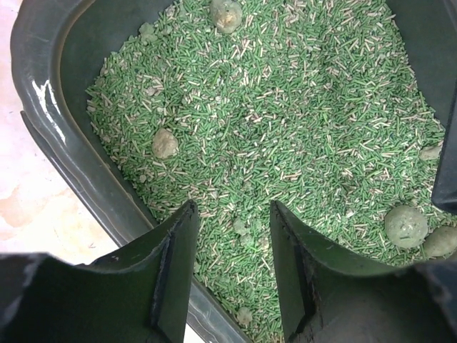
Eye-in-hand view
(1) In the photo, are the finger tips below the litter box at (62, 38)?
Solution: yes
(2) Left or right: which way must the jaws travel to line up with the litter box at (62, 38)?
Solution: left
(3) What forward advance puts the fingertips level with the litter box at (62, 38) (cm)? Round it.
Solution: 2
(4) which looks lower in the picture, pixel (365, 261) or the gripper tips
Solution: pixel (365, 261)
